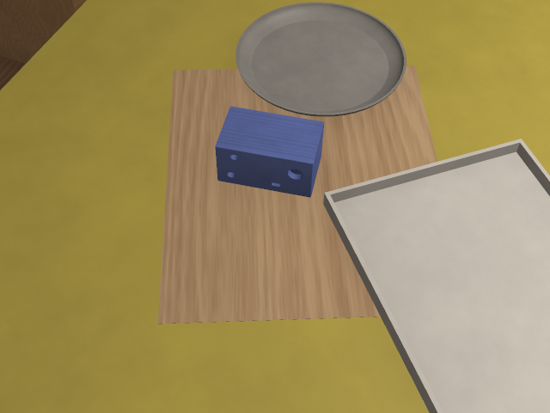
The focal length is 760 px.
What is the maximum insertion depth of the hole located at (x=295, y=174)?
0.6 cm
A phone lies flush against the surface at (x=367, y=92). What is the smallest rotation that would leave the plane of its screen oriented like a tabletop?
0 degrees
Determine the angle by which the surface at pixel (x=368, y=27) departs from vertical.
60 degrees
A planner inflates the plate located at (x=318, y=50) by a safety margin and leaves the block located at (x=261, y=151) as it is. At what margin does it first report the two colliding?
3.9 cm
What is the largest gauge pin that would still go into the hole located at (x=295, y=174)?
1.4 cm
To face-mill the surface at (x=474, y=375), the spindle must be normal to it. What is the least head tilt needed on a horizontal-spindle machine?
90 degrees
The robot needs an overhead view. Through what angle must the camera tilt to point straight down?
38 degrees
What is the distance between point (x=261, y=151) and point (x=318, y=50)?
20.5 cm
